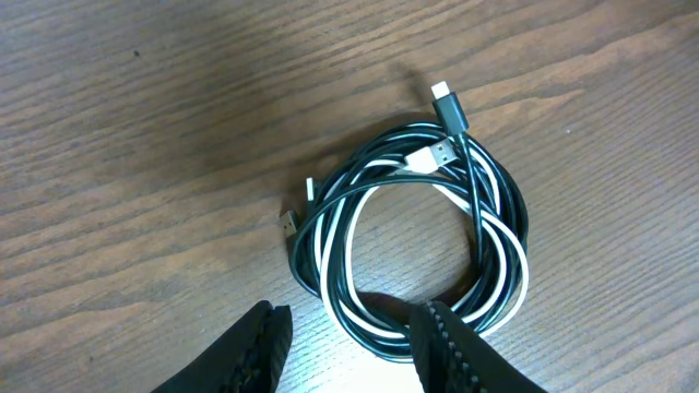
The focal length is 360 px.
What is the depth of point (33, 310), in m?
0.183
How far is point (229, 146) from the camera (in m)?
0.199
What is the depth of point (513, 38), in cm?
22.3
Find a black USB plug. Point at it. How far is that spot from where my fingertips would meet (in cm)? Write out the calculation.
Where the fingertips would meet: at (348, 322), depth ≈ 9.5 cm
Black USB plug: at (448, 107), depth ≈ 17.8 cm
Forward = object depth - fingertip depth = 17.8 - 9.5 = 8.3 cm
Right of the fingertips ≈ 4.9 cm
Down from the fingertips ≈ -7.9 cm
Distance = sqrt(forward^2 + right^2 + down^2) = sqrt(8.3^2 + 4.9^2 + (-7.9)^2) = 12.5 cm
